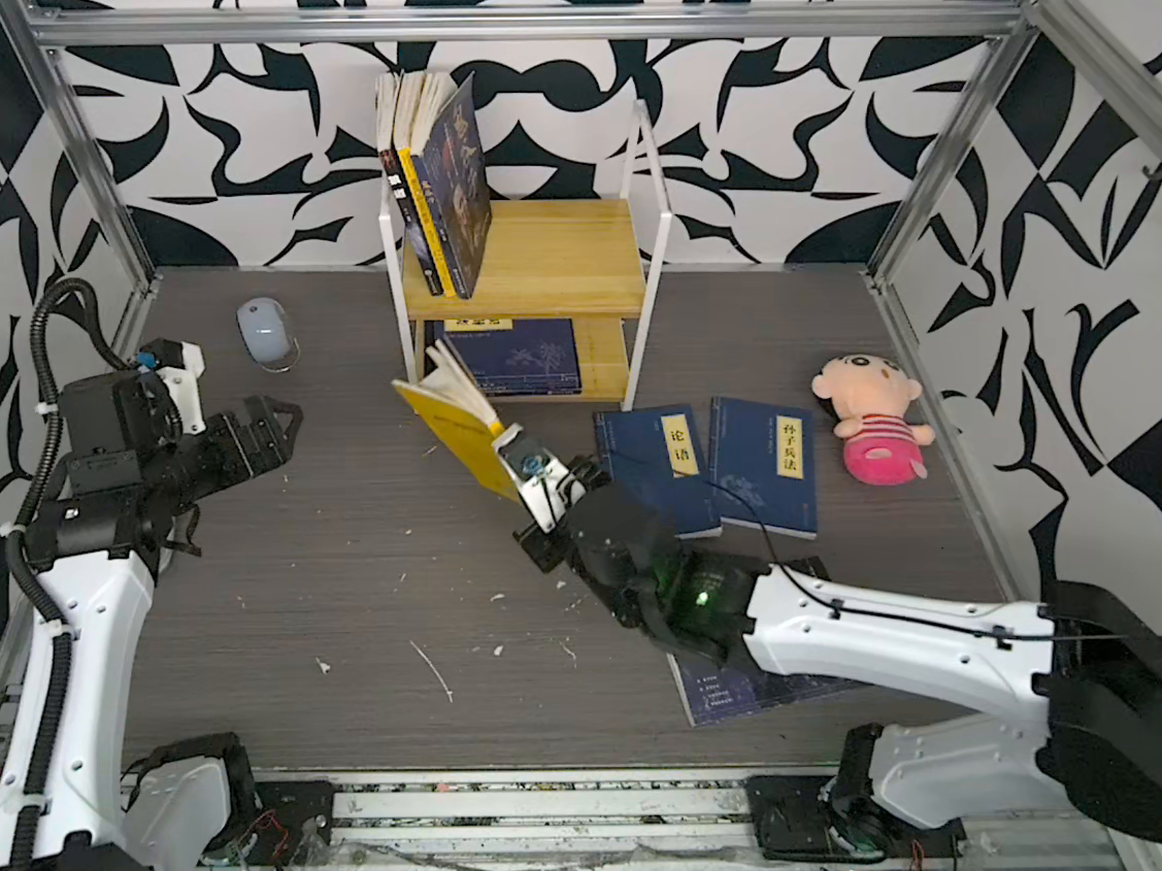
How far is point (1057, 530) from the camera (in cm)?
91.6
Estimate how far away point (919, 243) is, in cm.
121.2
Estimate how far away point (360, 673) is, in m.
0.852
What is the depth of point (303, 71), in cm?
102.5
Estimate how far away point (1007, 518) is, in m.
1.011
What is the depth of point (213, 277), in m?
1.269
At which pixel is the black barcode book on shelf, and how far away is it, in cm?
(387, 86), 84.7 cm
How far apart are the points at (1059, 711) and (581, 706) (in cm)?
48.9
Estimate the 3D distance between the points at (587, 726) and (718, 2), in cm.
84.5
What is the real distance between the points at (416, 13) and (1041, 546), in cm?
100.8
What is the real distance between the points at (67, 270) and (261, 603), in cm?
54.4
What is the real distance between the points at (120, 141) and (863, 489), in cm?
111.0
